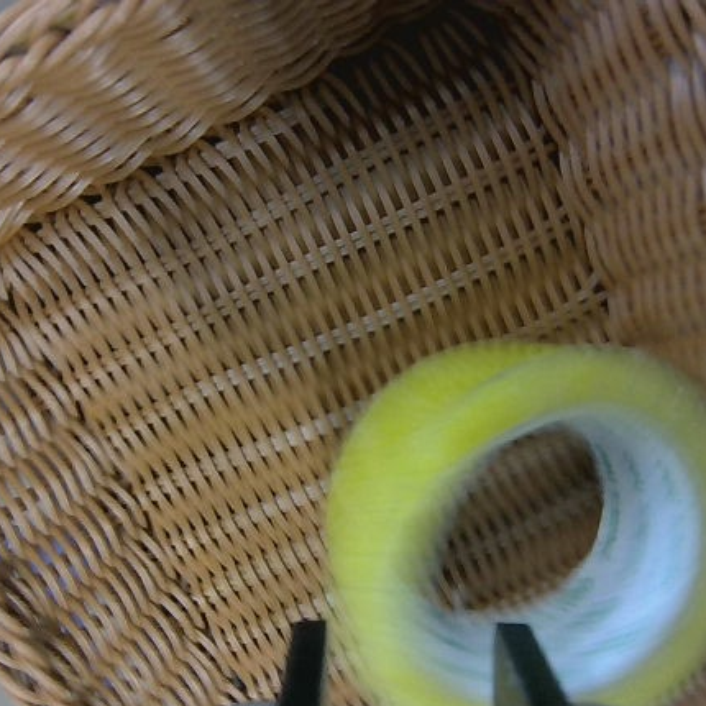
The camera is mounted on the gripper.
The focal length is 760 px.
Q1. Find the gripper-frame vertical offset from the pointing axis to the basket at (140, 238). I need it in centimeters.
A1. 10 centimeters up

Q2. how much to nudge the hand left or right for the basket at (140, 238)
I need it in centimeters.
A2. 8 centimeters left

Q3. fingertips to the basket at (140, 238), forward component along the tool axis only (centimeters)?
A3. 9 centimeters

